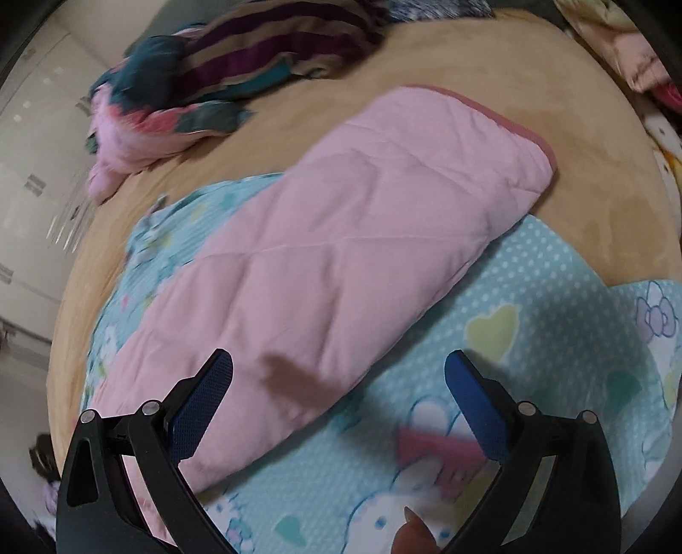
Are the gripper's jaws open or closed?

Open

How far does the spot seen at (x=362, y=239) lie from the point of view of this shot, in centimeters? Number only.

13

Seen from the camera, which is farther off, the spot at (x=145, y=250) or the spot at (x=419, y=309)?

spot at (x=145, y=250)

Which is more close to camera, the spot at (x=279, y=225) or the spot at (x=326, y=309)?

spot at (x=326, y=309)

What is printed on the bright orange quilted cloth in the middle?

The quilted cloth is pink, not orange, and looks plain

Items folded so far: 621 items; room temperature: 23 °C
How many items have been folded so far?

621 items

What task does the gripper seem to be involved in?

Folding or arranging cloth items

